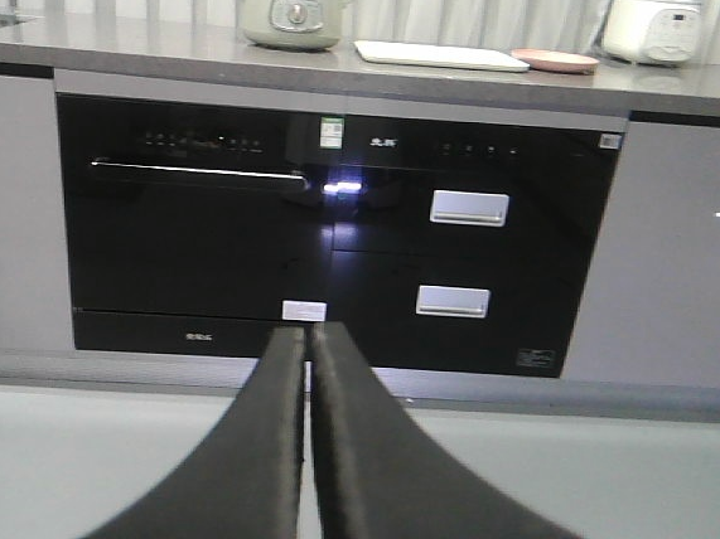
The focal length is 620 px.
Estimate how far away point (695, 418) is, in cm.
159.2
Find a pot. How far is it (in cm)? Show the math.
Position in the image: (299, 17)
Edges: (240, 12), (341, 20)
Size in the image = sqrt((341 - 240)**2 + (20 - 12)**2) = 101 px
Real size ~ 23.2 cm
Distance from the camera = focal length * real size / size in the image = 620 * 23.2 / 101 = 142.4 cm
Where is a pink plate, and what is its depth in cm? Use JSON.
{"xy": [540, 59], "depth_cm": 142.3}
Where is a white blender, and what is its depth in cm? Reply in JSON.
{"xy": [655, 13], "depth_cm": 159.8}
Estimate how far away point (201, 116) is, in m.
1.273
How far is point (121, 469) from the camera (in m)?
1.296
